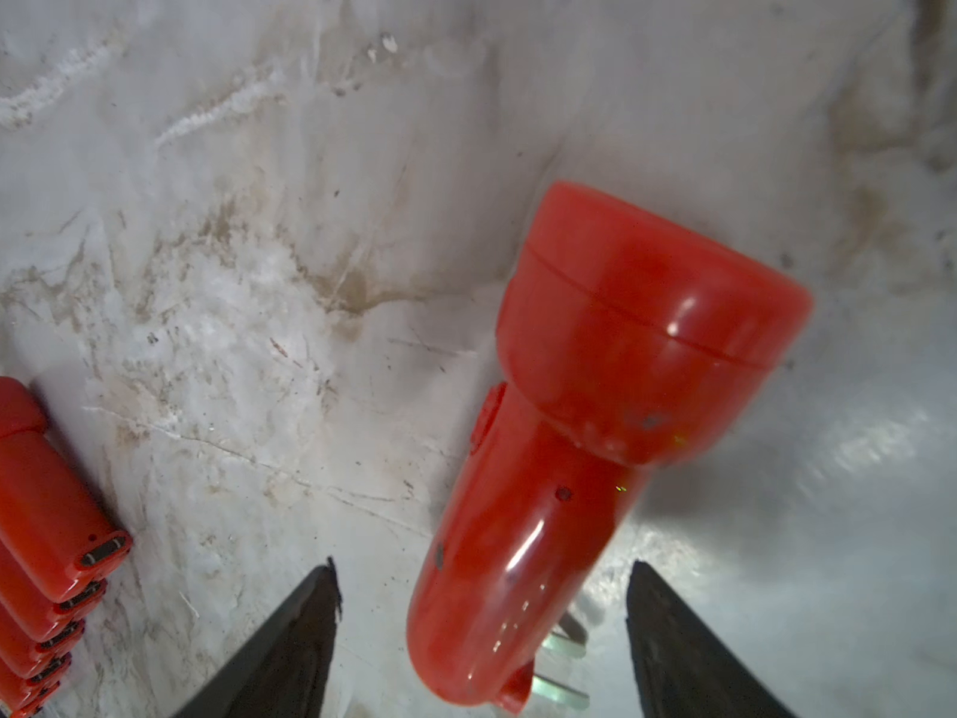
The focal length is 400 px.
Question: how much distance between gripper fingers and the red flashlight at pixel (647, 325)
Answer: 7.2 cm

